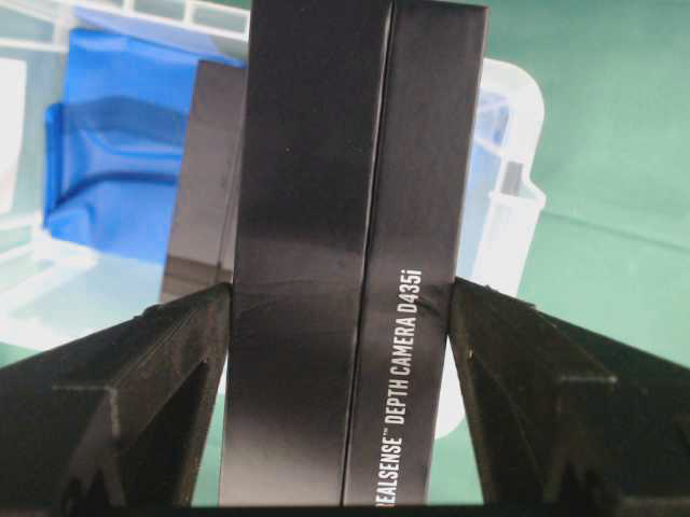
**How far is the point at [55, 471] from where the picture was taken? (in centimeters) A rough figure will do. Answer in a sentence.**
The camera is separated from the point at [55, 471] by 8 cm.

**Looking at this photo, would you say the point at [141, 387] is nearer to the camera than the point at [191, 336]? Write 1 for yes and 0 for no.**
1

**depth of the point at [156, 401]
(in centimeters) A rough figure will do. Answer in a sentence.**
The distance from the camera to the point at [156, 401] is 11 cm.

